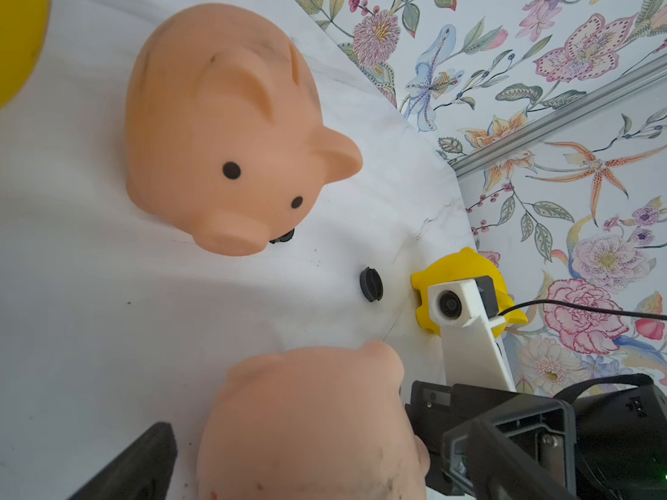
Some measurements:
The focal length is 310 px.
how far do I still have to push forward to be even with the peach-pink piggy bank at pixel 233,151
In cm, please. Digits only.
6.9
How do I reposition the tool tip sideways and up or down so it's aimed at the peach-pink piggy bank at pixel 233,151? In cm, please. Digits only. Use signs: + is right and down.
[-3.6, -7.1]
